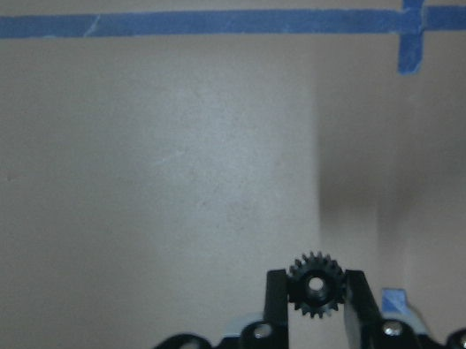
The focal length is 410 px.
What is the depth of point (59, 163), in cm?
20.1
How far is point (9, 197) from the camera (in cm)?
20.9
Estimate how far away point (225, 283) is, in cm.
20.5
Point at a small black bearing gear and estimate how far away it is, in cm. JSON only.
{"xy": [317, 280], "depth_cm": 16.7}
